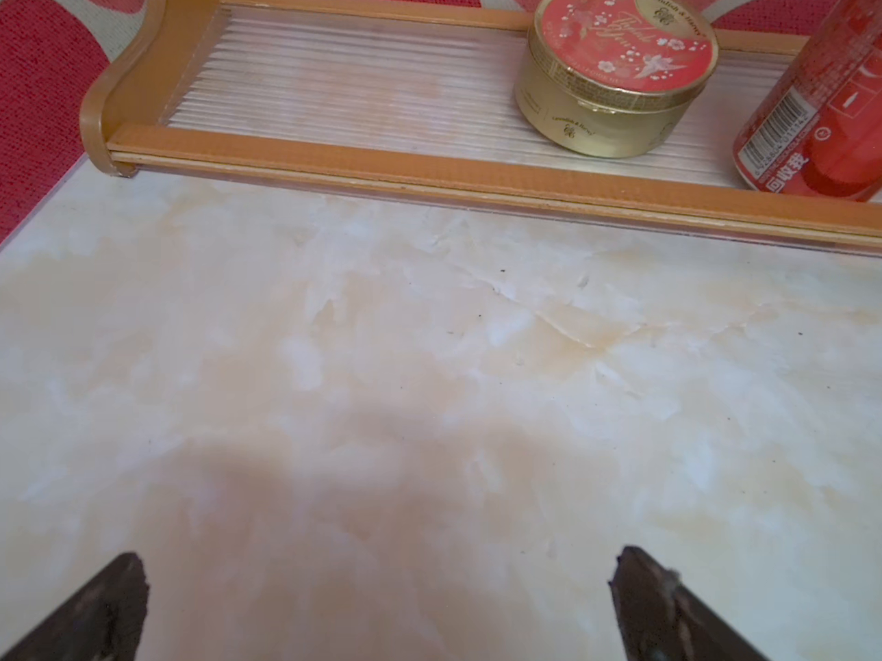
Query: Please find the distance between the red can and the gripper's fingertips. [cm] A rough figure will do. Leave out the unit.
Result: 26
